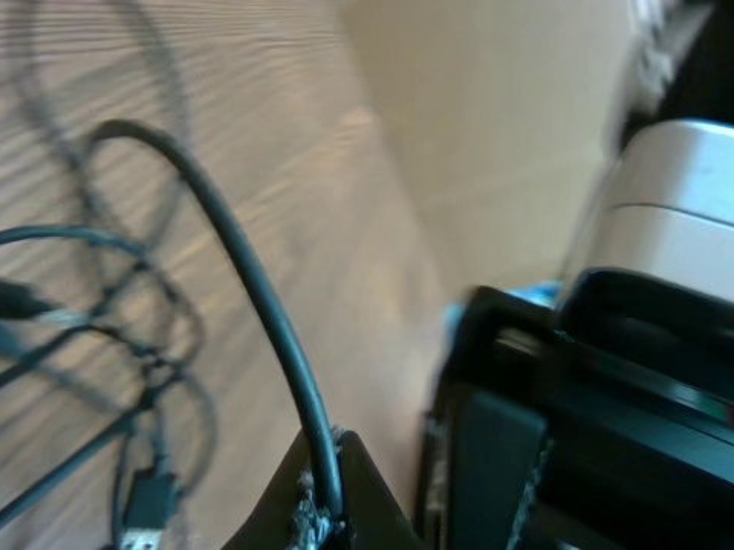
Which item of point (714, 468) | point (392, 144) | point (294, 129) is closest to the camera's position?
point (714, 468)

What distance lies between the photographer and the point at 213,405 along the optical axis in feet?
0.93

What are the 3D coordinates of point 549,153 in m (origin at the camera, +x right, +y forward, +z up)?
(0.310, 0.867, 0.207)

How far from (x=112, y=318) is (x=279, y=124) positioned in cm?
30.0

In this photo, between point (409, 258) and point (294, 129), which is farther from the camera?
point (409, 258)

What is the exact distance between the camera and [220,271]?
1.076 ft

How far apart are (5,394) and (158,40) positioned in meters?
0.26

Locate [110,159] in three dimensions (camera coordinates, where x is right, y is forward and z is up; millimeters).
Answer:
(-140, 261, 63)

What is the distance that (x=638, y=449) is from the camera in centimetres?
10.4

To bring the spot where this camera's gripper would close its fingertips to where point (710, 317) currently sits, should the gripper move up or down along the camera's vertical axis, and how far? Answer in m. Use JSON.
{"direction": "up", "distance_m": 0.028}

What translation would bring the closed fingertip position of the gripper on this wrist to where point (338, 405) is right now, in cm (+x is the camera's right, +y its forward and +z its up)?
(-1.8, 33.8, -8.0)

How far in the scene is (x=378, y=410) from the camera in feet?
1.68

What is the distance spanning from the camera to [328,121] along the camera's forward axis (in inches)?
24.50

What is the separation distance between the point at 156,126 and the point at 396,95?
2.014 ft

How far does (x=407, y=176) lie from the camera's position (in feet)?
3.01

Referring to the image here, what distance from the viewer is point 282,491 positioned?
0.07 m

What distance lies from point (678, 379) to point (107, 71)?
309 mm

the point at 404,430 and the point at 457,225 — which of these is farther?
the point at 457,225

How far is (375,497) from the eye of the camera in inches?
2.58

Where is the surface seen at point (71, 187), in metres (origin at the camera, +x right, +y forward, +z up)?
(-0.144, 0.232, 0.043)

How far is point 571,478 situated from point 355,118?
68.2cm

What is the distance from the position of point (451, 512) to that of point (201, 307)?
229mm

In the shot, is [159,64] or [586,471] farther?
[159,64]

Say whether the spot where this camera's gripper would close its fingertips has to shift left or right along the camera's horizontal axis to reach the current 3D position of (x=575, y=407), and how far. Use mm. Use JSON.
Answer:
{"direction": "right", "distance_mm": 51}

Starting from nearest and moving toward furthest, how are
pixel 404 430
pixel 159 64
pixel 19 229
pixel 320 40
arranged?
pixel 19 229, pixel 159 64, pixel 404 430, pixel 320 40

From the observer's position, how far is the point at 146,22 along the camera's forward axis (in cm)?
32.4

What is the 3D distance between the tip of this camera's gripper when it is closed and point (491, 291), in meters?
0.06
